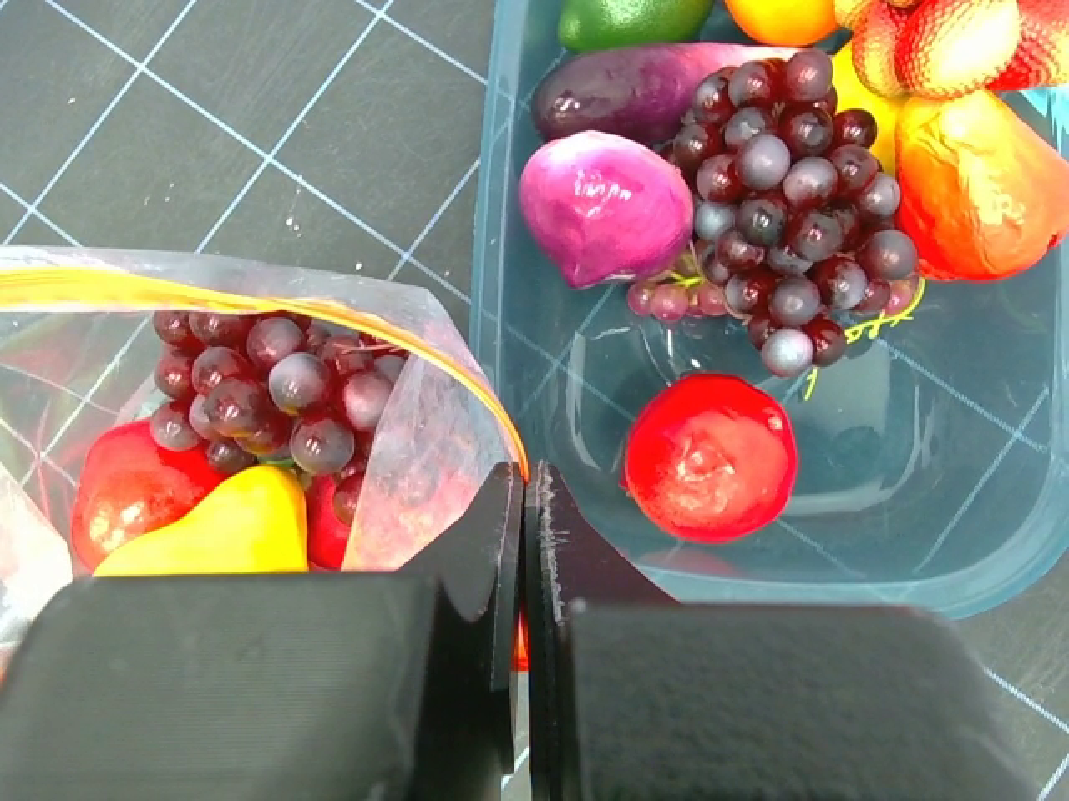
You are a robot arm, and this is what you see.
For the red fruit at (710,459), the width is 72 mm.
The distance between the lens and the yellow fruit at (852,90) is 276 mm.
